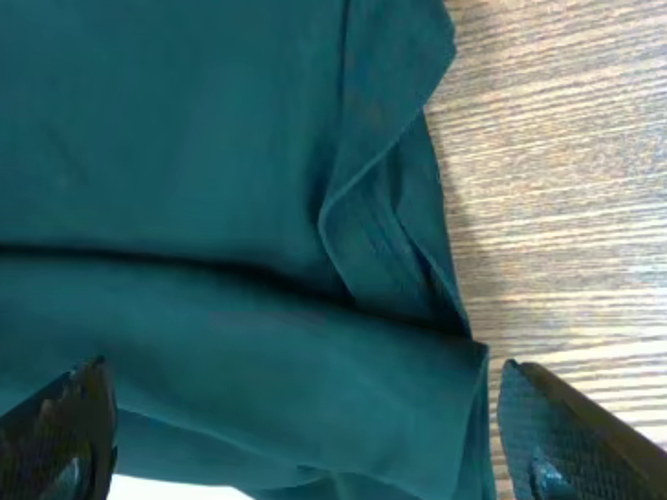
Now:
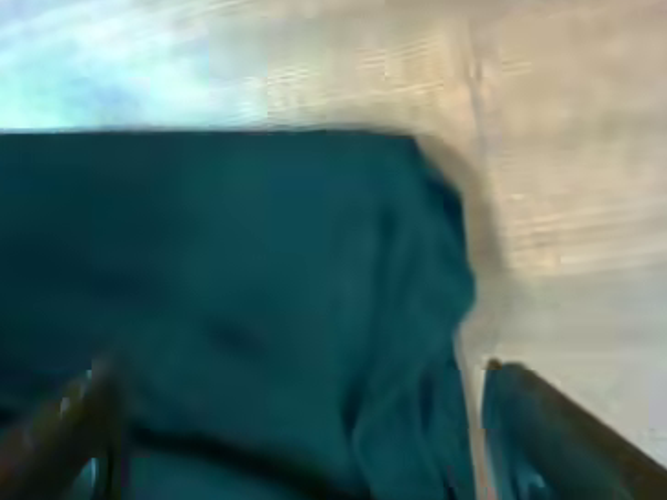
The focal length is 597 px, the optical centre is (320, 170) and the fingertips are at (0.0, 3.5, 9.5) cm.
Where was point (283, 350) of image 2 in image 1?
[237, 140]
